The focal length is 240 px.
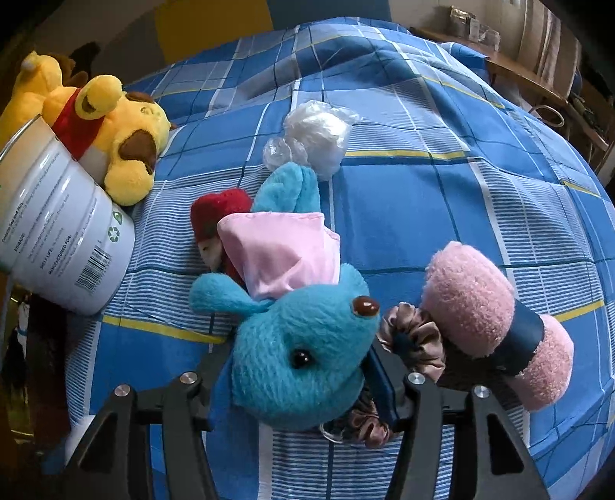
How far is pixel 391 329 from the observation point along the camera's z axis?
11.1cm

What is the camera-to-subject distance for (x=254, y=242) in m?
0.106

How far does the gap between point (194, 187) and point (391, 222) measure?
0.177 metres

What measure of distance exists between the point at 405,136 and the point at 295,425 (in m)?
0.241

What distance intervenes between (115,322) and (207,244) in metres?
0.116

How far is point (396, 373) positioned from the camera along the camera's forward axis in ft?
0.238

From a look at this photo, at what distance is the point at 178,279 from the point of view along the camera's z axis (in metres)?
0.157

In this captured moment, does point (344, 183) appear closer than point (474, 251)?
No

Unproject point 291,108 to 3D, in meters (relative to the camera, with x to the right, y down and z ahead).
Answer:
(-0.017, -0.165, 0.241)

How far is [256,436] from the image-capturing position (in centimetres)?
10.1

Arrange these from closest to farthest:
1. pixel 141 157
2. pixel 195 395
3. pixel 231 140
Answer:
pixel 195 395
pixel 141 157
pixel 231 140

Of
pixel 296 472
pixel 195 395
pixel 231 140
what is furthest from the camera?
pixel 231 140

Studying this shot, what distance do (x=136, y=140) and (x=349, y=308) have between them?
0.240 metres

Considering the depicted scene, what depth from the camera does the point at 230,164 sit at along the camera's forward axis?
210 millimetres

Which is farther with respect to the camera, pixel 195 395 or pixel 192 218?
pixel 192 218

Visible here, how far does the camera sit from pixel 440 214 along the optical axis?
0.157 metres

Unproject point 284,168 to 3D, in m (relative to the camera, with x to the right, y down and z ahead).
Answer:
(-0.015, -0.053, 0.147)

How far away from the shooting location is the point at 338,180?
0.182m

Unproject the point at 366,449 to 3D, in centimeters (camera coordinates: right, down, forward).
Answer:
(3.3, 10.5, 9.1)

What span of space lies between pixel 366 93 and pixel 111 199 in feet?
1.030

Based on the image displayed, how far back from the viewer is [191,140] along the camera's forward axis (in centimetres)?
24.8

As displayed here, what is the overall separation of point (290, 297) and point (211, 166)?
18.5 centimetres

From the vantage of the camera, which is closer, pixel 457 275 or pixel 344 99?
pixel 457 275
